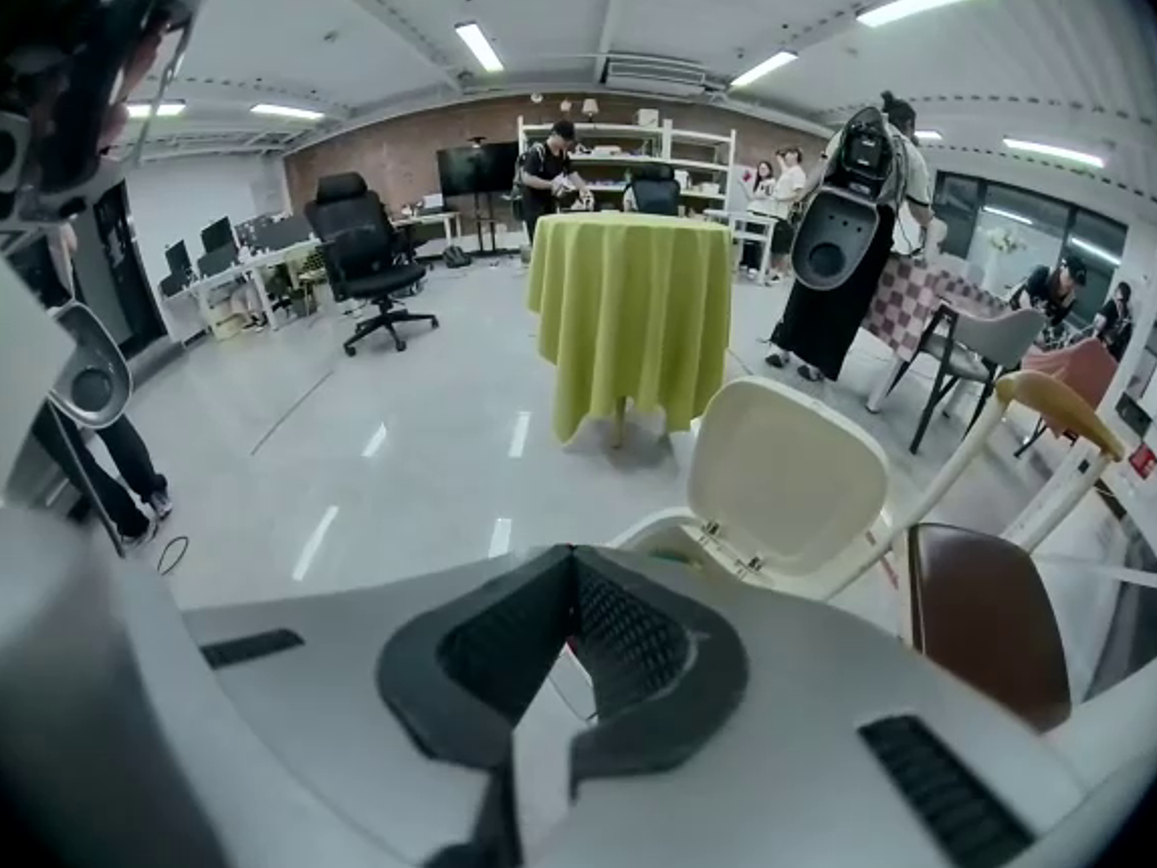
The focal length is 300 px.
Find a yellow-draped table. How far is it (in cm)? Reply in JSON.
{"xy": [628, 309], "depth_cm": 75.2}
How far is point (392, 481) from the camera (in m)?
0.907
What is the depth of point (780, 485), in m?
0.261
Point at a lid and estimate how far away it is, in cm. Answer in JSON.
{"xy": [802, 485], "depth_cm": 23.8}
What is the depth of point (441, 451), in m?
1.035
